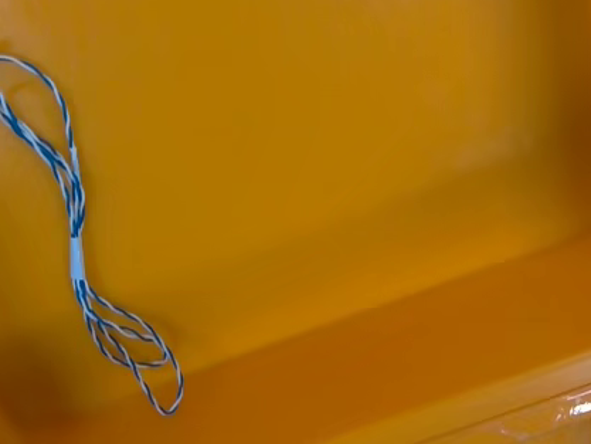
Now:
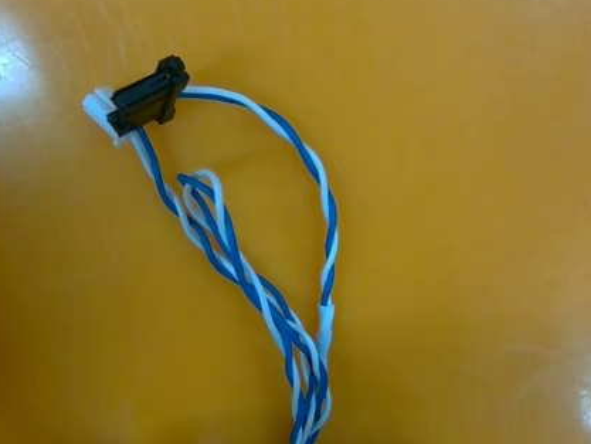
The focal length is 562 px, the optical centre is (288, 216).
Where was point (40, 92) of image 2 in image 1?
out of view
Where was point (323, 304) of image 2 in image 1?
[70, 146]
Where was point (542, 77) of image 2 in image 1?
[139, 34]
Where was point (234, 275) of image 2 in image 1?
[24, 136]
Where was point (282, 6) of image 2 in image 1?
[21, 16]
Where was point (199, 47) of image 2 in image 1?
out of view
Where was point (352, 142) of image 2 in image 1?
[65, 71]
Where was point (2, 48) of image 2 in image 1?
out of view
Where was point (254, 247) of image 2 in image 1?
[34, 124]
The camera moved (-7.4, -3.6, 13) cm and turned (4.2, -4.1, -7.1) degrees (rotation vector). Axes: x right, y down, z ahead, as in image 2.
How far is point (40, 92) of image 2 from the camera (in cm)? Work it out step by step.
Same point in image 1: out of view, so can't triangulate
Depth by eye: about 9.1 cm
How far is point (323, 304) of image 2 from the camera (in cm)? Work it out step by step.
Same point in image 1: (70, 146)
Lens distortion: small
Corrected for the turn = (70, 146) rotated by (-4.2, 4.1, 7.1) degrees = (124, 166)
Parallax in x = 124 - 323 = -199 px
Pixels from centre = 124 - 288 = -164 px
Depth = (focal length * move right - pixels from centre * move ahead) / parallax = (562 * (-7.4) - (-164) * 13) / (-199) = (-4158.8 - (-2132)) / (-199) = -2026.8 / (-199) = 10.2 cm
